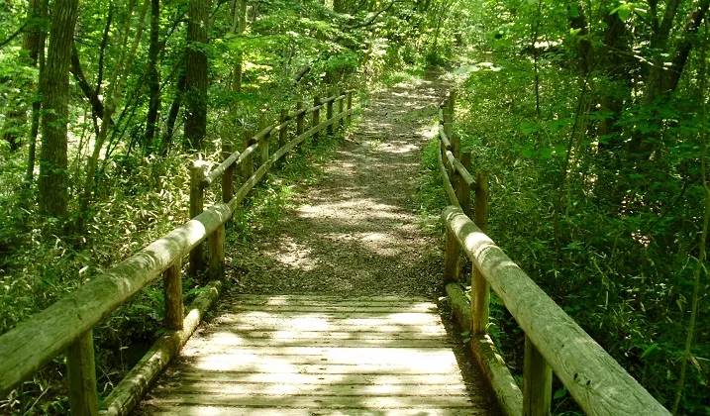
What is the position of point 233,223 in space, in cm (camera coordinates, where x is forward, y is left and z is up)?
(799, 167, -21)

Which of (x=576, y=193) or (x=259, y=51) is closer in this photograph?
(x=576, y=193)

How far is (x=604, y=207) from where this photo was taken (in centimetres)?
695

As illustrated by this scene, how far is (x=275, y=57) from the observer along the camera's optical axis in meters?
15.3

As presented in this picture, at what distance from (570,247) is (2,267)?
624cm

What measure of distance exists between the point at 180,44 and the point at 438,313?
634cm

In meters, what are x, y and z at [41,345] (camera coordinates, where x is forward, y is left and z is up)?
(2.25, 1.21, -0.53)

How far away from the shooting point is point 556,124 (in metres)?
5.70

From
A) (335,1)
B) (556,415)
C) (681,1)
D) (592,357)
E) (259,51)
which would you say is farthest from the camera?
(335,1)

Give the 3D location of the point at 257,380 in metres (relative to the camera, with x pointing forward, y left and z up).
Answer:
(3.90, 0.65, -1.15)

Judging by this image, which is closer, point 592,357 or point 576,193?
point 592,357

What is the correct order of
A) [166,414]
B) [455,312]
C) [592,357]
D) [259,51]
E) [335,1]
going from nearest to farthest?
[592,357]
[166,414]
[455,312]
[259,51]
[335,1]

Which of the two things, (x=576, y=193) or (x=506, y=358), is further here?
(x=576, y=193)

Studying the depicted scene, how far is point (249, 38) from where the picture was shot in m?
9.94

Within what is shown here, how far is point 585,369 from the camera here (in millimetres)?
2115

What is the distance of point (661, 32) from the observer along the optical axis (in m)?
6.45

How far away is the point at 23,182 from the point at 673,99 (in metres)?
8.13

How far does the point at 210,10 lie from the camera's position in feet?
33.4

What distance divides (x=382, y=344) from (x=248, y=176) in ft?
14.5

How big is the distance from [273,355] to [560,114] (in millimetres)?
5209

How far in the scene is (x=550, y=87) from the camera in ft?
35.4

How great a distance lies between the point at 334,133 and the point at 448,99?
3209 mm

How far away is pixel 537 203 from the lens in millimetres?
6902
